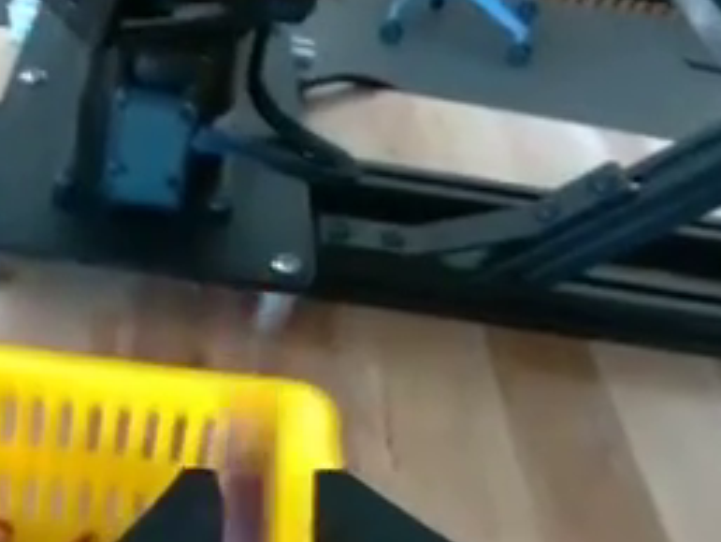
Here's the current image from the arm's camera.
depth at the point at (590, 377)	35.8cm
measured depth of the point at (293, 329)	33.1cm
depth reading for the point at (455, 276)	35.8cm
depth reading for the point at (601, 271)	38.8cm
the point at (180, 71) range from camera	29.4cm
